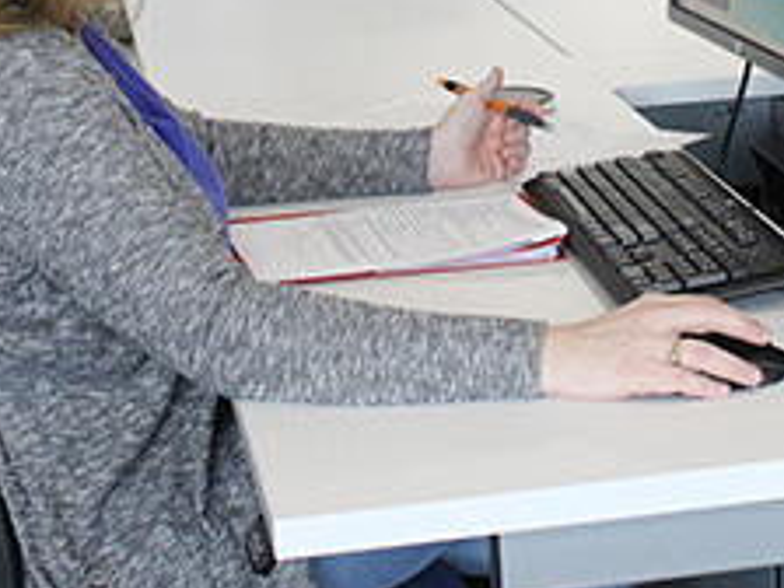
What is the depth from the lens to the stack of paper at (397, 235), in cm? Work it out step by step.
Opposite edges: (236, 254), (563, 224)
True span across the line of sight ~ 31.3 cm
Span in pixels = sqrt((563 - 236)**2 + (254 - 224)**2) = 328 px
Focal length ~ 2150 px
Depth = focal length * true span / span in pixels = 2150 * 31.3 / 328 = 205.2 cm
